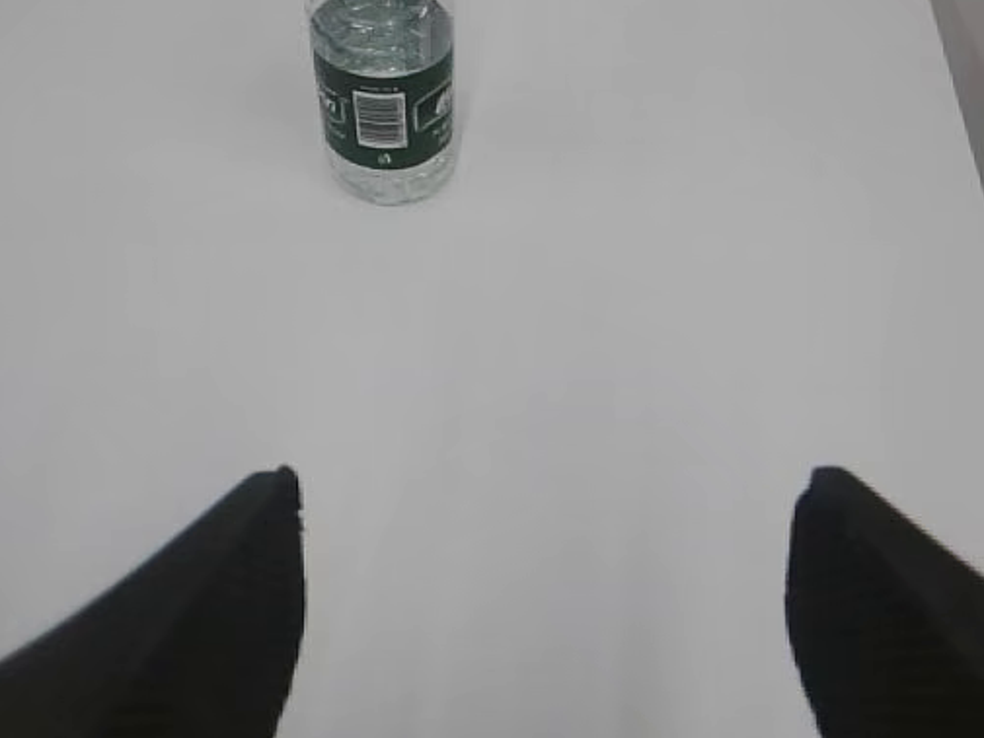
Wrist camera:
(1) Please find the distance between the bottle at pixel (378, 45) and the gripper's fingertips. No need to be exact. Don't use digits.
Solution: Twenty-nine centimetres
